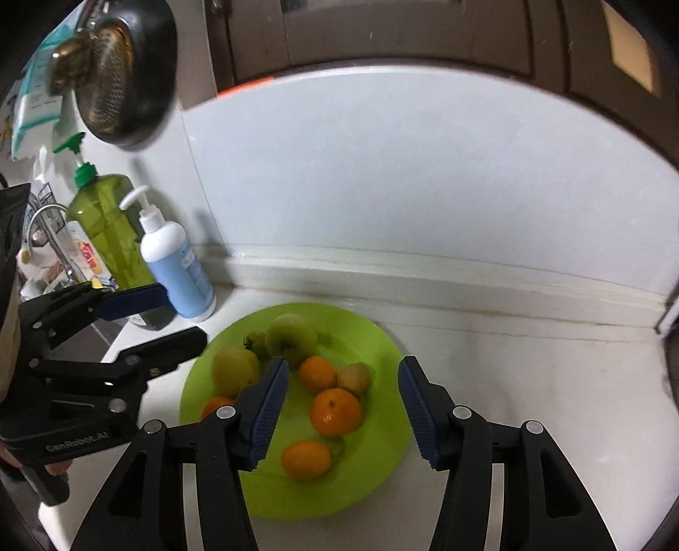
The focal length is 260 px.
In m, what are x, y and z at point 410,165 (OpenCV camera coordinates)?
(0.059, -0.110, 0.204)

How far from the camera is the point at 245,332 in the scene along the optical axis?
0.270 meters

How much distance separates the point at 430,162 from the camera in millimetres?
197

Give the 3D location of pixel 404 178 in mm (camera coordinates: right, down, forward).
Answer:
(55, -101, 213)

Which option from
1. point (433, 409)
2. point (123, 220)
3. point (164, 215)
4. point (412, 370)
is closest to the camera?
point (433, 409)

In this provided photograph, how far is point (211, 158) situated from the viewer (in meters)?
0.235

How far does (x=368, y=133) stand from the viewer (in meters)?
0.191

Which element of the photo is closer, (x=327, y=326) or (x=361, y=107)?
(x=361, y=107)

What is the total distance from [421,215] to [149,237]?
28.8 cm

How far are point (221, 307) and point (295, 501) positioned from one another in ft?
0.858

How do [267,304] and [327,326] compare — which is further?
[267,304]

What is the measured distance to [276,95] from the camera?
178 mm

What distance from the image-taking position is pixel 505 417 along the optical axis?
18.7 centimetres

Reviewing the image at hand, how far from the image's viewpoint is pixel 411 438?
190mm

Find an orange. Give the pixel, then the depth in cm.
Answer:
(306, 459), 15.8 cm

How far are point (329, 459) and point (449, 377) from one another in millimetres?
136

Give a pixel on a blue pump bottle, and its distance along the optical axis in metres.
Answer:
(178,266), 0.249 metres

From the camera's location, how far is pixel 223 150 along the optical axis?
0.226 m

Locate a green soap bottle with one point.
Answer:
(110, 233)

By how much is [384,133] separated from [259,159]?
0.411ft

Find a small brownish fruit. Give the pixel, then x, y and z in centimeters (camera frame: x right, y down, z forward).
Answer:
[354,379], at (1.0, 7.2, 20.7)
